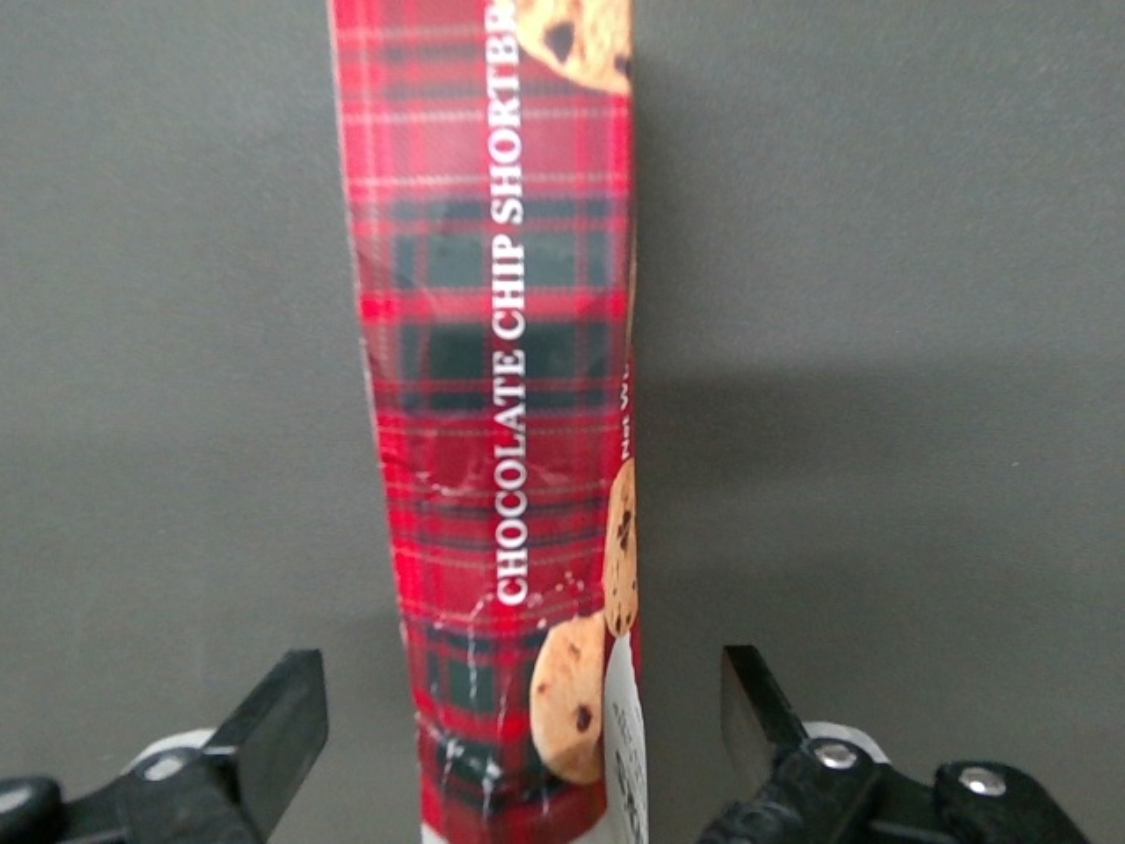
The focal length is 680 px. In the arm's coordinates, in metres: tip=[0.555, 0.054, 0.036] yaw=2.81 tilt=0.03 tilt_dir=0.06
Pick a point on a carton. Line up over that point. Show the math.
Carton: pixel (517, 704)
Where the gripper would land: (517, 649)
Gap right in the picture ≈ 0.007 m
Gap up in the picture ≈ 0.023 m (measured in the arm's xy plane; from this camera angle, the point appears below the landing spot)
Picture right, in the arm's axes = (cos(yaw), sin(yaw)) = (cos(2.81), sin(2.81)) = (-0.946, 0.326)
Picture up, in the arm's axes = (-sin(yaw), cos(yaw)) = (-0.326, -0.946)
Move = gap right * picture right + gap up * picture up = 0.007 * (-0.946, 0.326) + 0.023 * (-0.326, -0.946) = (-0.014, -0.019) m
Goal = tip + move = (0.555, 0.054) + (-0.014, -0.019) = (0.541, 0.035) m
Length of the move = sqrt((-0.014)^2 + (-0.019)^2) = 0.024 m
Already lined up (within 0.02 m)? 0.024 >= 0.02, so no
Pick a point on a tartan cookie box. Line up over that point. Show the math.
Tartan cookie box: pixel (501, 438)
Where the gripper would land: (517, 649)
Gap right in the picture ≈ 0.006 m (measured in the arm's xy plane; from this camera angle, the point appears left of the landing spot)
Gap up in the picture ≈ 0.063 m
Picture right, in the arm's axes = (cos(yaw), sin(yaw)) = (cos(2.81), sin(2.81)) = (-0.946, 0.326)
Picture up, in the arm's axes = (-sin(yaw), cos(yaw)) = (-0.326, -0.946)
Move = gap right * picture right + gap up * picture up = 0.006 * (-0.946, 0.326) + 0.063 * (-0.326, -0.946) = (-0.026, -0.058) m
Goal = tip + move = (0.555, 0.054) + (-0.026, -0.058) = (0.529, -0.004) m
Length of the move = sqrt((-0.026)^2 + (-0.058)^2) = 0.064 m
Already lined up (within 0.02 m)? 0.064 >= 0.02, so no
